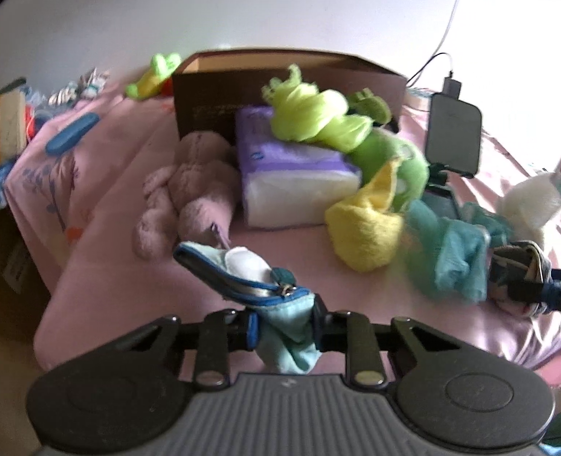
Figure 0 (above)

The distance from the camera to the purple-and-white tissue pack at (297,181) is 21 cm.
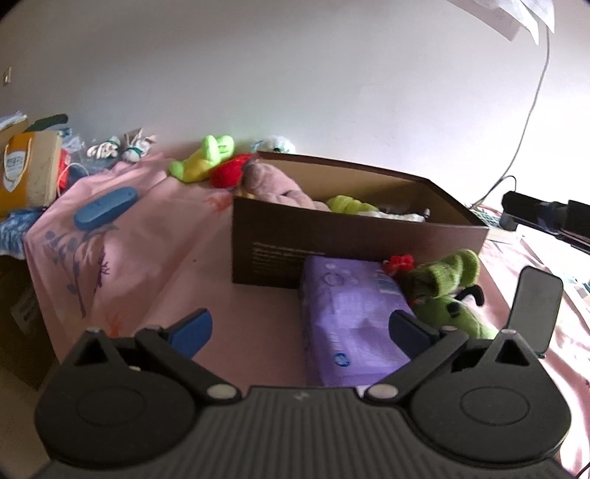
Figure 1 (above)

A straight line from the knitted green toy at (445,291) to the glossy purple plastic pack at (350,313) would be 9 cm long.
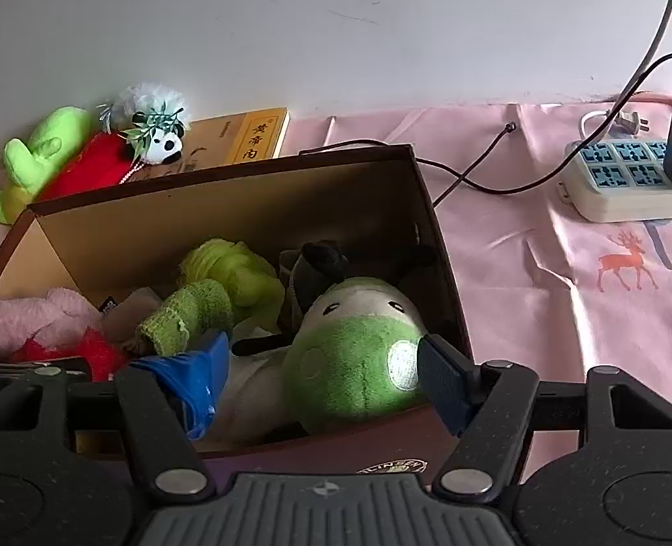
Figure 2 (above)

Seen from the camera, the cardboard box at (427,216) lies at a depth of 29 cm.
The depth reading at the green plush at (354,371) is 20 cm.
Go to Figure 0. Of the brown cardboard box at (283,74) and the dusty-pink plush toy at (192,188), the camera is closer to the dusty-pink plush toy.
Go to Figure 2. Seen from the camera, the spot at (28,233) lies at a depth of 34 cm.
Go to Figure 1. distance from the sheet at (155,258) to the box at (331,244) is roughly 25 cm
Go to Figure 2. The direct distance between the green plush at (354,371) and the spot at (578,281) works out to 24 cm.
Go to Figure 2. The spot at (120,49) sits 53 cm from the camera.
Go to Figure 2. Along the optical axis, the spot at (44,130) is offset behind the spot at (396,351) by 32 cm.
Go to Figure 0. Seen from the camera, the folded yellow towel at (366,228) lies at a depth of 19 cm.
